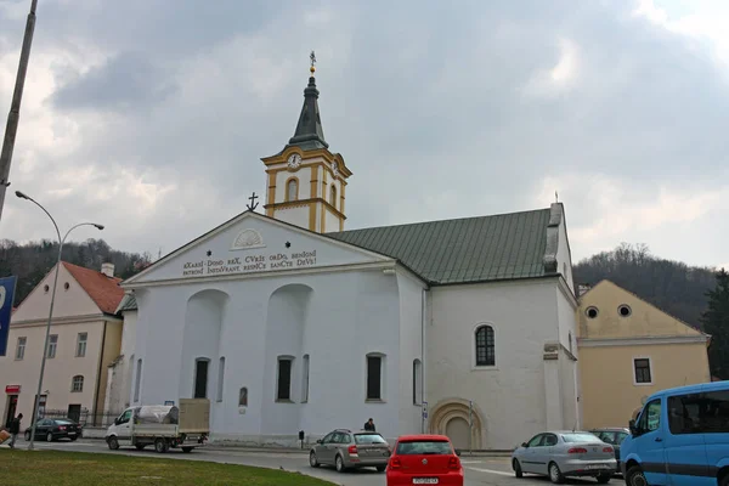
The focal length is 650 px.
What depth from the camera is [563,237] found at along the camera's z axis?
36.2m

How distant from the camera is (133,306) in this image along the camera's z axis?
1689 inches

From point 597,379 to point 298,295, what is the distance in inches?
685

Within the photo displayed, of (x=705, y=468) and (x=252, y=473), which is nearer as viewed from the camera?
(x=705, y=468)

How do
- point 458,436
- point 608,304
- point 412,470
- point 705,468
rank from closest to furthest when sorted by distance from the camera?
point 705,468 < point 412,470 < point 458,436 < point 608,304

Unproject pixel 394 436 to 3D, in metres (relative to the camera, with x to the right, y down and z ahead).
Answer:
(1.29, 8.42, 28.11)

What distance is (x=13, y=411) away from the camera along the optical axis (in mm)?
44219

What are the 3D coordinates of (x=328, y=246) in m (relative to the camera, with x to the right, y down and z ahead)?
(-1.76, 0.15, 31.70)

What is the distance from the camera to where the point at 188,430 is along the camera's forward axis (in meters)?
26.5

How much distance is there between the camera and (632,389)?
116 feet

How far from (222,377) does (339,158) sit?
20032mm

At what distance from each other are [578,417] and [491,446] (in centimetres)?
641

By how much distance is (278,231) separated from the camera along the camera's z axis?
108 feet

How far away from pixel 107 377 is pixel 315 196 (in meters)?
18.0

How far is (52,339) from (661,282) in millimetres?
55756

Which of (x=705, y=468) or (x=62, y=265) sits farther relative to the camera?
(x=62, y=265)

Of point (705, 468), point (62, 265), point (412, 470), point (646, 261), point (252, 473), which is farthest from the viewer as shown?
point (646, 261)

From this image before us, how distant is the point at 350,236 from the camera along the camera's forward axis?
136 feet

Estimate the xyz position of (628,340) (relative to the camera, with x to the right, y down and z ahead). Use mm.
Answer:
(14680, 5433, 35938)

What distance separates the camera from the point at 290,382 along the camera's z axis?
31.6 m

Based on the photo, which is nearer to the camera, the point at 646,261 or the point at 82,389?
the point at 82,389

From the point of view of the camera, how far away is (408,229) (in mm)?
40094

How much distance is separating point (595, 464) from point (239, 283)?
21069mm
